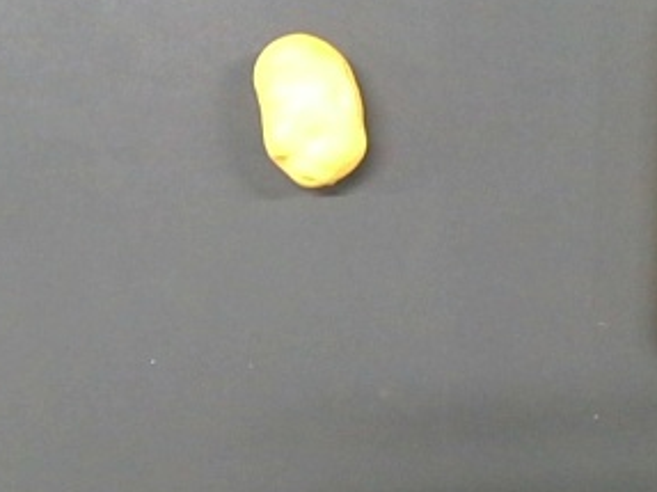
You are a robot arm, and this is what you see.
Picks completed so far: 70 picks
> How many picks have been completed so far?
So far, 70 picks have been completed.
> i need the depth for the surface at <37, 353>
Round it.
60 centimetres
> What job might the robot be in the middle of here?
It may be about to pick up the lone object lying on the surface, though no action is visible yet.
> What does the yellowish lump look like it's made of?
Possibly potato or smooth plastic
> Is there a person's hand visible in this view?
No, there is no hand in view.
